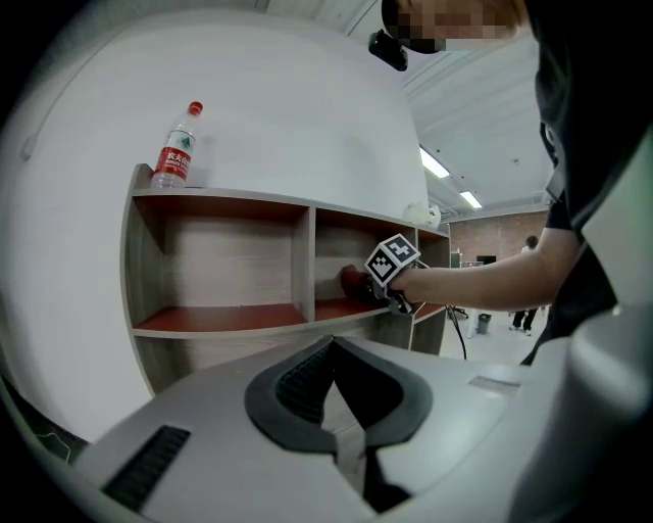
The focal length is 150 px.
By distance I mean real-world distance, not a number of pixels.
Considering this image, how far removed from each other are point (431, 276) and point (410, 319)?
21.3 centimetres

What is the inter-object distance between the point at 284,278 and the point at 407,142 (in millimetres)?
863

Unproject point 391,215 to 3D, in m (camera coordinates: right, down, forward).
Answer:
(0.235, -0.170, 0.540)

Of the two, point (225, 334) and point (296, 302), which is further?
point (296, 302)

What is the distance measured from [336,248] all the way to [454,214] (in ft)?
16.93

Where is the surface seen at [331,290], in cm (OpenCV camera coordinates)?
(0.8, 8.5, 42.9)

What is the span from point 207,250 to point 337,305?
1.071 feet

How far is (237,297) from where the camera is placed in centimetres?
31.9

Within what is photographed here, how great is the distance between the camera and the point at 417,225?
0.41 metres

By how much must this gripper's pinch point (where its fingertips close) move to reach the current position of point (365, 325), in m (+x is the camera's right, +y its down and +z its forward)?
(0.118, 0.166, 0.379)

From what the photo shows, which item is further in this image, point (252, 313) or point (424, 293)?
point (252, 313)

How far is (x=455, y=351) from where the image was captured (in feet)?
4.70

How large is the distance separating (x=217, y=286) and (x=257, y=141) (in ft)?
1.25

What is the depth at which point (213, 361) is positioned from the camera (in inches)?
11.19

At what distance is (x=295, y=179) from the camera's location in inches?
14.88

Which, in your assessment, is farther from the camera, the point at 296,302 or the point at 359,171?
the point at 359,171

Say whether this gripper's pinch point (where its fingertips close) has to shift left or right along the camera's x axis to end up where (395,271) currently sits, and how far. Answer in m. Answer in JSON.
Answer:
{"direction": "right", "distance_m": 0.117}

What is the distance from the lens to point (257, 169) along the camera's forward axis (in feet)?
1.09

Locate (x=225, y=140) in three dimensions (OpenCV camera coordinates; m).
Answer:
(-0.262, -0.308, 0.291)

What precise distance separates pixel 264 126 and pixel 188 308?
1.651 ft

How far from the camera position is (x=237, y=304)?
31.9 centimetres

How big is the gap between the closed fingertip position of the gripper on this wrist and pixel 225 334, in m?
0.20

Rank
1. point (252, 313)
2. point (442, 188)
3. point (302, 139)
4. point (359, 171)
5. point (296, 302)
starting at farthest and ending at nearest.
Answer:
point (442, 188) > point (359, 171) > point (302, 139) > point (296, 302) > point (252, 313)

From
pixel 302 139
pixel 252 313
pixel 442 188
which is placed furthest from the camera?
pixel 442 188

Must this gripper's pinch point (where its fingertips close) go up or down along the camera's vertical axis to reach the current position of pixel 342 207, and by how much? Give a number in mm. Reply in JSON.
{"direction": "up", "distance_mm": 158}

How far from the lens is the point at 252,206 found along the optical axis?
25.2 centimetres

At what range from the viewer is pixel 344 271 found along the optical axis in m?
0.44
